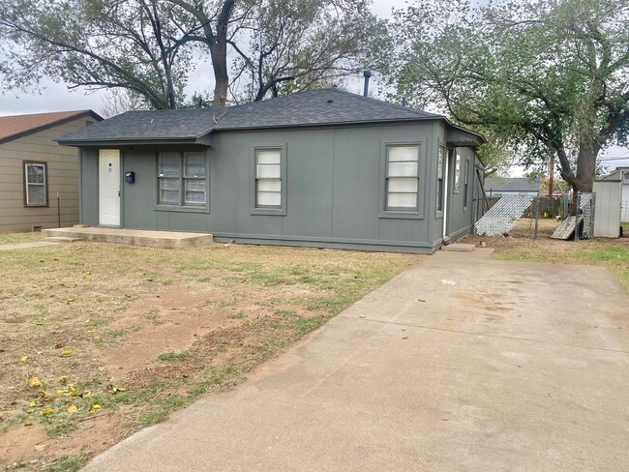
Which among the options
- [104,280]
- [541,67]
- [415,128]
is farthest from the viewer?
[541,67]

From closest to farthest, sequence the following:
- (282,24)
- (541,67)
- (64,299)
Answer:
1. (64,299)
2. (541,67)
3. (282,24)

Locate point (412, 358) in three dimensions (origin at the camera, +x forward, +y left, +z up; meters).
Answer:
(4.02, -0.81, -1.01)

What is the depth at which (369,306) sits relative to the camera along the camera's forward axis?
5.77 metres

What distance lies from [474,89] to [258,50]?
974 cm

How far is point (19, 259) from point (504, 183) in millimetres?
63008

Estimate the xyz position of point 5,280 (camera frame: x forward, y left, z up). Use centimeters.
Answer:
(699, 444, -65)

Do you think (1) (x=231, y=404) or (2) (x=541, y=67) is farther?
(2) (x=541, y=67)

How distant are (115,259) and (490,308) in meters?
6.88

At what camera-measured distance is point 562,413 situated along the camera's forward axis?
305cm

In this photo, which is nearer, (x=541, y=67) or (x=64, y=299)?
(x=64, y=299)

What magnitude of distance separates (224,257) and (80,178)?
6421 mm

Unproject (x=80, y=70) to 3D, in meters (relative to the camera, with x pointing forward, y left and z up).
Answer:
(20.02, 9.61, 6.82)

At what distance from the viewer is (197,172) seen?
12.5 meters

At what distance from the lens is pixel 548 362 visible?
396cm

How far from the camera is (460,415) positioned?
3.01 metres

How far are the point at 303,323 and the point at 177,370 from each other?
1.60 metres

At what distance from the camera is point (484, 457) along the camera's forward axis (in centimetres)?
252

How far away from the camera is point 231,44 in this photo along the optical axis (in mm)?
21844

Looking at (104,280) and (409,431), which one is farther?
(104,280)

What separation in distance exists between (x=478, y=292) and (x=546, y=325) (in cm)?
161

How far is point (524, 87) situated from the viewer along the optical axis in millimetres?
16016

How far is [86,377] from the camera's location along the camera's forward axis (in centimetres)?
353
